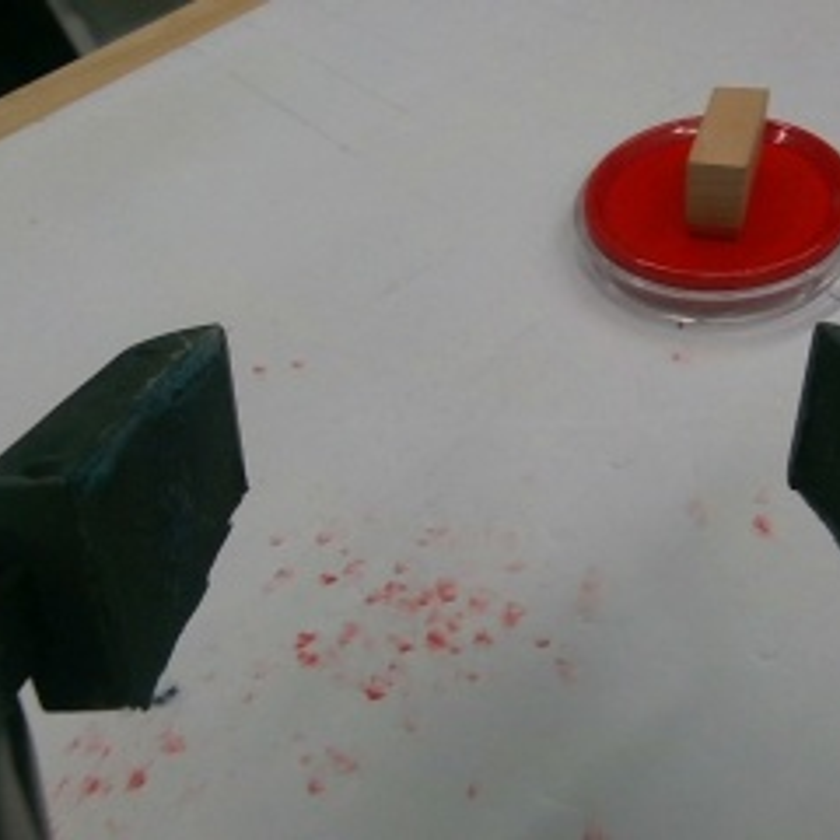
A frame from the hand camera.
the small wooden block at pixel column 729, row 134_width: 0.016m
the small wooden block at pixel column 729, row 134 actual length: 0.041m
